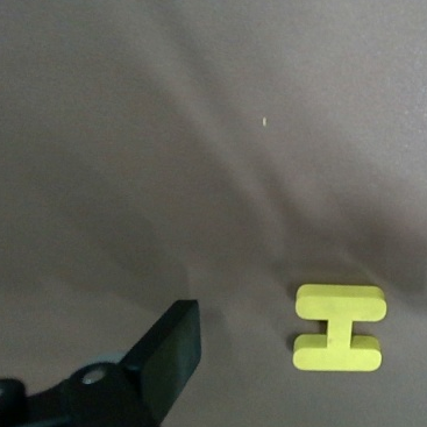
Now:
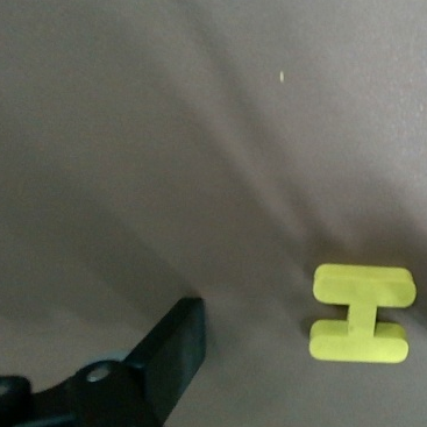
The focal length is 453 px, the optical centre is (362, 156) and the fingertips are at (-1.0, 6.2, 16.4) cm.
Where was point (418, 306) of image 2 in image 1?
[389, 318]
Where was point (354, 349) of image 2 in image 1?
[333, 360]
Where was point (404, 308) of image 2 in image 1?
[377, 322]
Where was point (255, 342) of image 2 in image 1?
[244, 342]
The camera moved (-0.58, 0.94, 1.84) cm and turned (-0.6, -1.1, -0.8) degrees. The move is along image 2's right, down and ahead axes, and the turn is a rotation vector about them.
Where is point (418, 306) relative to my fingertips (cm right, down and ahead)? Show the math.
In image 1: (389, 318)
Lens distortion: small
Corrected for the turn = (389, 318) rotated by (0.6, 1.1, 0.8) degrees = (395, 313)
Parallax in x = 395 - 418 = -23 px
Pixels from centre = 395 - 362 = 33 px
Depth = (focal length · move right - pixels from centre · move ahead) / parallax = (453 · (-0.58) - 33 · 1.84) / (-23) = (-262.74 - 60.72) / (-23) = -323.46 / (-23) = 14.1 cm
Right of the camera = (x - centre x) · depth / focal length = (418 - 362) · 14.1 / 453 = 1.7 cm
Down from the camera = (y - centre y) · depth / focal length = (306 - 156) · 14.1 / 453 = 4.7 cm
From the fingertips = (right, down, depth) - fingertips = (1.7, 4.7, 14.1) - (-1.0, 6.2, 16.4) = (2.7, -1.5, -2.3) cm
Between the fingers? maybe
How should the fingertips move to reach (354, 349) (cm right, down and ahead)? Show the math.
In image 1: (333, 360)
Lens distortion: small
Corrected for the turn = (333, 360) rotated by (0.6, 1.1, 0.8) degrees = (339, 354)
Parallax in x = 339 - 354 = -15 px
Pixels from centre = 339 - 362 = -23 px
Depth = (focal length · move right - pixels from centre · move ahead) / parallax = (453 · (-0.58) - (-23) · 1.84) / (-15) = (-262.74 - (-42.32)) / (-15) = -220.42 / (-15) = 14.7 cm
Right of the camera = (x - centre x) · depth / focal length = (354 - 362) · 14.7 / 453 = -0.3 cm
Down from the camera = (y - centre y) · depth / focal length = (349 - 156) · 14.7 / 453 = 6.3 cm
From the fingertips = (right, down, depth) - fingertips = (-0.3, 6.3, 14.7) - (-1.0, 6.2, 16.4) = (0.7, 0.1, -1.7) cm
Between the fingers? yes
